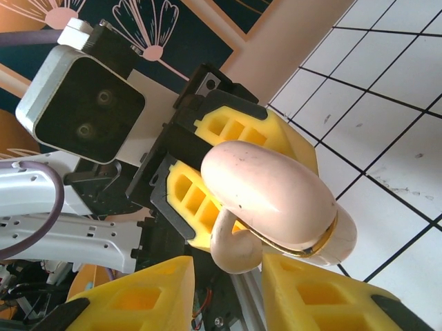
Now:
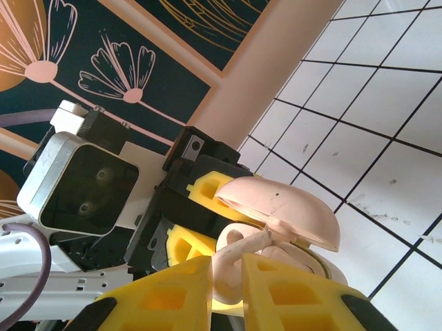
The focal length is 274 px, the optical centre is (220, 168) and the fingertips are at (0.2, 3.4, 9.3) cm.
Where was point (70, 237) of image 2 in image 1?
[83, 178]
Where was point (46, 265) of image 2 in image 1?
[58, 204]
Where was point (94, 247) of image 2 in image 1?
[106, 191]
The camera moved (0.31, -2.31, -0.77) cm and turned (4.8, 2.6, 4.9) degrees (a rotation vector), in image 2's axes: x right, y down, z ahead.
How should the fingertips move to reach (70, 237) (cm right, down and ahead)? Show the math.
Same point in image 1: (83, 178)
Lens distortion: small
Without the rotation = (83, 178) rotated by (-4.8, -2.6, -4.9) degrees = (68, 214)
Disparity in y = 214 - 237 = -23 px
Pixels from centre = 214 - 168 = 46 px
Depth = (focal length * move down - pixels from centre * move ahead) / disparity = (274 * (-2.31) - 46 * (-0.77)) / (-23) = (-632.94 - (-35.42)) / (-23) = -597.52 / (-23) = 26.0 cm
Right of the camera ~ -14.5 cm
Down from the camera ~ 6.7 cm
From the fingertips = (right, down, depth) - fingertips = (-14.5, 6.7, 26.0) - (0.2, 3.4, 9.3) = (-14.7, 3.3, 16.7) cm
Would closing now pinch that exact spot? no
